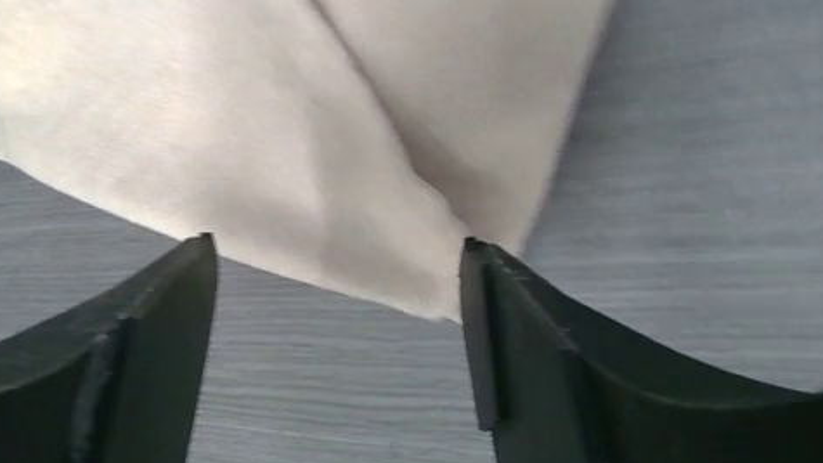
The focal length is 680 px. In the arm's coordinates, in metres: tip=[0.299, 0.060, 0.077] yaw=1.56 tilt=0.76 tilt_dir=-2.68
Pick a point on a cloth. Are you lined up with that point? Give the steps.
Cloth: at (276, 7)
Spot straight below the gripper: (418, 203)
Gap right in the image ≈ -0.044 m
Gap up in the image ≈ 0.057 m
Image right, in the arm's axes = (cos(yaw), sin(yaw)) = (cos(1.56), sin(1.56)) = (0.011, 1.000)
Image up, in the arm's axes = (-sin(yaw), cos(yaw)) = (-1.000, 0.011)
Move = gap right × image right + gap up × image up = -0.044 × (0.011, 1.000) + 0.057 × (-1.000, 0.011) = (-0.057, -0.043) m
Goal = tip + move = (0.299, 0.060) + (-0.057, -0.043) = (0.242, 0.017) m
Length of the move = √((-0.057)² + (-0.043)²) = 0.071 m
Lined up (within 0.02 m)? 0.071 ≥ 0.02, so no
